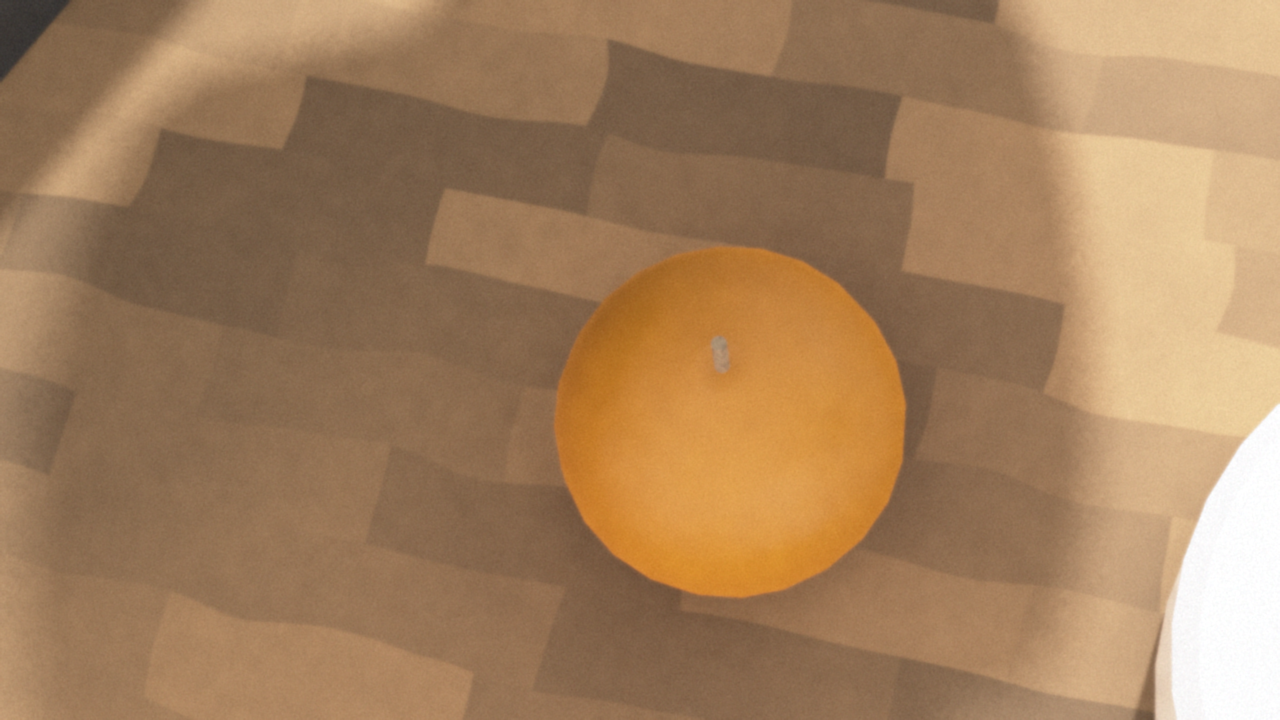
(1) How far away does pixel [1279, 562] sit from the point where this was shot? A rough figure will do.
Solution: I'd estimate 44 centimeters.
(2) Camera-to-pixel [802, 381] range? A rough figure will do.
Solution: Looks like 43 centimeters.
(3) Give me the depth of pixel [801, 573]. A rough figure will do.
Solution: About 45 centimeters.
(4) What's the straight distance from pixel [863, 413] over to pixel [915, 201]? A rough figure will do.
Solution: roughly 8 centimeters
(5) what depth is pixel [384, 185] at
A rough figure will do.
Solution: Somewhere near 51 centimeters.
(6) Does pixel [658, 635] lie beyond 20 centimeters of the camera?
Solution: Yep
(7) How far back from the lens is pixel [863, 413]? A rough figure will do.
Solution: That's 44 centimeters.
